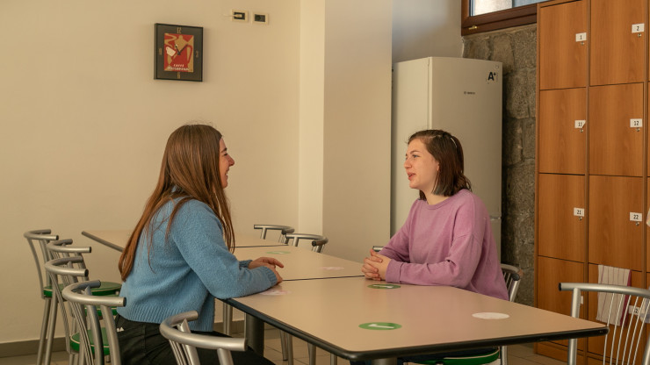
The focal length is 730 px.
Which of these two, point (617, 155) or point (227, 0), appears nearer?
point (617, 155)

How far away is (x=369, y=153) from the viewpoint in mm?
4910

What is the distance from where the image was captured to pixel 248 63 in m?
4.94

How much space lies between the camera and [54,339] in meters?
4.43

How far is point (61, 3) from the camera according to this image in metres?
4.39

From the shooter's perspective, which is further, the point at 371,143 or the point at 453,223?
the point at 371,143

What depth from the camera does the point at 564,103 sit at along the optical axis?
4168 mm

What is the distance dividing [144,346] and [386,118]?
311 centimetres

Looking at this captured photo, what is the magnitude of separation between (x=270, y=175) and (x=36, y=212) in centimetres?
153

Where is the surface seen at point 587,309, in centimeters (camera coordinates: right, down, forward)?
(145, 70, 405)

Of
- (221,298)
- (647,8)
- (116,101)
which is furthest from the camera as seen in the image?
(116,101)

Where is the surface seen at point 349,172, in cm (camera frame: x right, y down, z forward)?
(16, -7, 486)

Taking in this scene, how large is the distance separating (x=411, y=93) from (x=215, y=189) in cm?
279

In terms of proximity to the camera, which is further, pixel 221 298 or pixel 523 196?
pixel 523 196

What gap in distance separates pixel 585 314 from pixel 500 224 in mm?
1002

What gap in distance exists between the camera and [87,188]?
4.48 metres

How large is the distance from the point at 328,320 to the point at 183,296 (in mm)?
571

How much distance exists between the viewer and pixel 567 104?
4.15 m

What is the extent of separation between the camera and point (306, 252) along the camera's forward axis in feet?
10.8

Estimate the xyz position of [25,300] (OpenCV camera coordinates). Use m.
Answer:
(-1.78, 0.70, 4.34)

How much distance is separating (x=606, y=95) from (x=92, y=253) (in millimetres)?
3160

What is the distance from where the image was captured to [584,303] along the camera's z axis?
4066mm

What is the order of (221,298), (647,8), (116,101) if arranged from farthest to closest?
(116,101) → (647,8) → (221,298)
